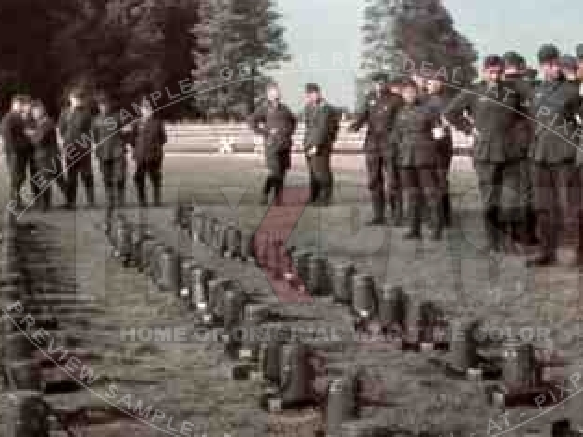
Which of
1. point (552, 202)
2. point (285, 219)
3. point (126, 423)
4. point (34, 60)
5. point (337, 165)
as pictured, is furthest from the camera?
point (337, 165)

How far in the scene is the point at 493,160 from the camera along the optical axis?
14222 mm

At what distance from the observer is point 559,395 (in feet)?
24.5

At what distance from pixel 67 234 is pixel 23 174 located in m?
4.10

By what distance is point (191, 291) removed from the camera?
36.4 feet

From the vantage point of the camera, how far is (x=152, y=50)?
23.6 m

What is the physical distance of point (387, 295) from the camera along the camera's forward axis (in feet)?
31.4

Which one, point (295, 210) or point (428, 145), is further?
point (295, 210)

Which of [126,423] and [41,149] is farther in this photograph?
[41,149]

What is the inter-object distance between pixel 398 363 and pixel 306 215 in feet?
37.3

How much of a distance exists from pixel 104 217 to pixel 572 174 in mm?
9354

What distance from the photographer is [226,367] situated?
28.7ft

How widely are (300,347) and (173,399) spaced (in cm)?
103

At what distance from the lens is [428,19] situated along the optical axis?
11981mm

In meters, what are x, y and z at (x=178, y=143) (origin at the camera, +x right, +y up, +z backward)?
(-3.70, 2.45, -40.19)

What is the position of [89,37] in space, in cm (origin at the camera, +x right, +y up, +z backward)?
(-415, 371, -2534)

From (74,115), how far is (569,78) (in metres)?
10.4

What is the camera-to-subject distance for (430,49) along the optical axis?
1300 cm

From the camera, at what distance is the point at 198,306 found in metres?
10.6

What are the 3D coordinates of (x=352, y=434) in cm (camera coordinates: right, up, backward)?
(28, -98, -551)

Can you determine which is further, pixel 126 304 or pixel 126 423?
pixel 126 304

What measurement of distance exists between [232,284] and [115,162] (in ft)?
36.2

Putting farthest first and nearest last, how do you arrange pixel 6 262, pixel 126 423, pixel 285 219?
1. pixel 285 219
2. pixel 6 262
3. pixel 126 423
